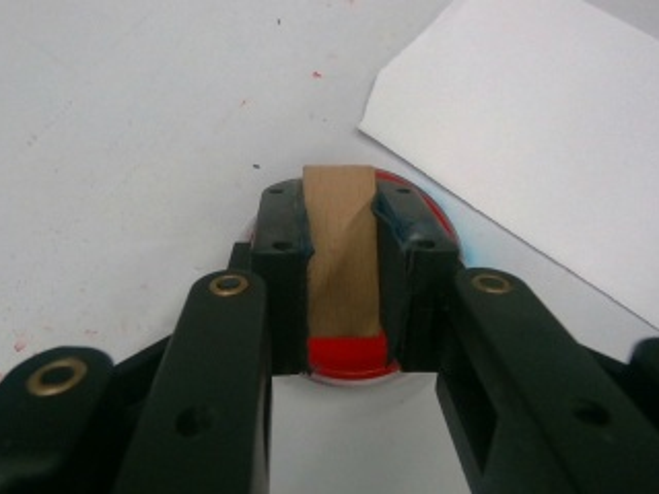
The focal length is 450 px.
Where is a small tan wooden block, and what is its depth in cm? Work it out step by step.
Pixel: (338, 186)
Opposite edges: (339, 167), (344, 336)
Apparent size = sqrt((344 - 339)^2 + (336 - 167)^2) = 169 px
Real size ≈ 3.8 cm
Depth = focal length * real size / apparent size = 450 * 3.8 / 169 = 10.1 cm
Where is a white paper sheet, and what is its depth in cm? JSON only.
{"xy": [577, 128], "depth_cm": 18.1}
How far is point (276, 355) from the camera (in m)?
0.09
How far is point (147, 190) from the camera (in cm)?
18.3
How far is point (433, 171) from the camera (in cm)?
17.9
